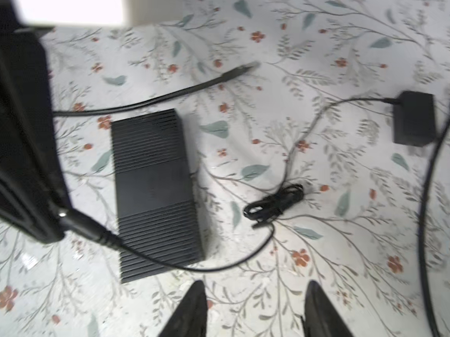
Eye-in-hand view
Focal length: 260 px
The side of the gripper that the black adapter at (413,110) is on is the right.
Along where the gripper points, the separation between its tips and the black adapter at (413,110) is 194 mm.
